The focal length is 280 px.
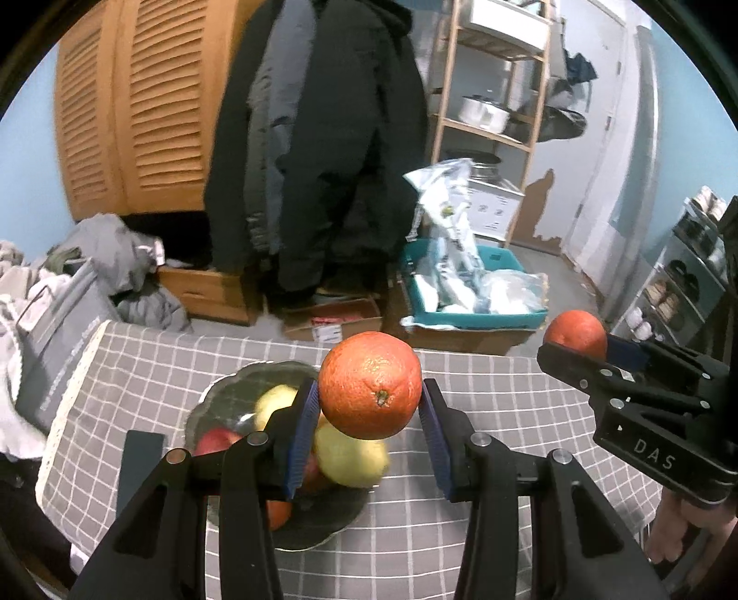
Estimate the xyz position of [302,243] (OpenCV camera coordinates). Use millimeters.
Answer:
(-128, -136, 539)

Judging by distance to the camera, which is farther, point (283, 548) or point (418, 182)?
point (418, 182)

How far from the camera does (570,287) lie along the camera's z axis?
1.43 m

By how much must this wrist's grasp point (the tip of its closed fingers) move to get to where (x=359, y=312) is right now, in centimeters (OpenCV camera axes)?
(-2.4, -3.3, 73.1)

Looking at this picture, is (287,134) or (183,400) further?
(287,134)

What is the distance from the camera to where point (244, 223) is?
55.8 cm

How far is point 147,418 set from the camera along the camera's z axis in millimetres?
307

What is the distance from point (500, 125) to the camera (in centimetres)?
62.6

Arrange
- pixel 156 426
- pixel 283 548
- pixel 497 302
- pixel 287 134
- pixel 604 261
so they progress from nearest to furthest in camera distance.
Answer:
pixel 283 548
pixel 156 426
pixel 287 134
pixel 497 302
pixel 604 261

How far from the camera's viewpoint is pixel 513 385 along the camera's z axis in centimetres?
42.5

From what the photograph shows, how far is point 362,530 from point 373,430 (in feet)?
0.84

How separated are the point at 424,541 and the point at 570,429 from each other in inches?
13.00

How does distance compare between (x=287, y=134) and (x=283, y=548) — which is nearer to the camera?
(x=283, y=548)

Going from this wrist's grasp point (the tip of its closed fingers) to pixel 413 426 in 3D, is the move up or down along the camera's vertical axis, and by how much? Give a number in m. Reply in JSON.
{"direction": "down", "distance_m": 0.117}

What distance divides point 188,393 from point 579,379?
0.46m

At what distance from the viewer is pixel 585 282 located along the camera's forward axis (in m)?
1.48

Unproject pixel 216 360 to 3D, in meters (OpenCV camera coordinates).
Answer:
(-0.233, 0.075, 0.389)

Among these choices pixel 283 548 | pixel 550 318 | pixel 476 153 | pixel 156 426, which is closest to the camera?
pixel 283 548

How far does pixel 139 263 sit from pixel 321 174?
577mm

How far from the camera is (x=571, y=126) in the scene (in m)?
0.55

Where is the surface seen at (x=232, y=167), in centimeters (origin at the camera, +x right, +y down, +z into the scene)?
(-27.7, -29.6, 47.9)

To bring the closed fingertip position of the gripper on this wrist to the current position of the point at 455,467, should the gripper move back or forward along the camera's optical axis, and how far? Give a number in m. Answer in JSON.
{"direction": "back", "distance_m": 0.062}

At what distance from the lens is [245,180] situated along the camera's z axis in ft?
1.61

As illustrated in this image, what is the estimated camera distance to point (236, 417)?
1.135ft

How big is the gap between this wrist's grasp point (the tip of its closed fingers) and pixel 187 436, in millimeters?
289

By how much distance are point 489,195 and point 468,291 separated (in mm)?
304

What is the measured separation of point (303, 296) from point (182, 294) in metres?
0.42
